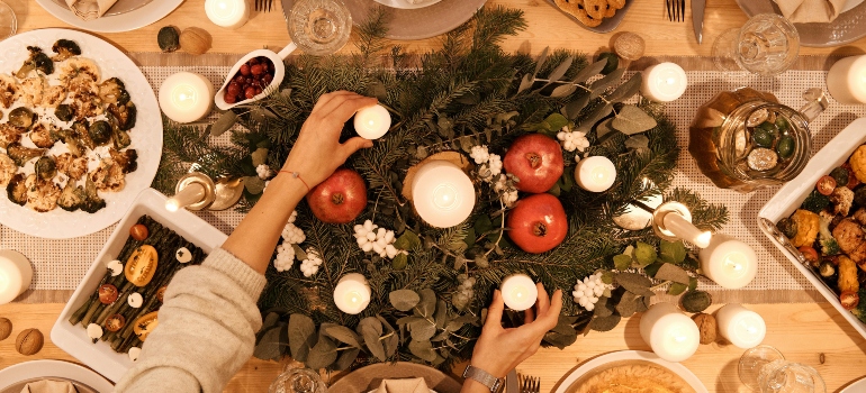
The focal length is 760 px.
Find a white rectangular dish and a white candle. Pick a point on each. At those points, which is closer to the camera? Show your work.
White rectangular dish: at (98, 270), depth ≈ 100.9 cm
White candle: at (442, 193), depth ≈ 82.1 cm
Compare the depths: 82.1 < 100.9
Closer: white candle
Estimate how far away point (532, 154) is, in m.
0.917
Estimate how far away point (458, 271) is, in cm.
97.2
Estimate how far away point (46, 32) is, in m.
1.024
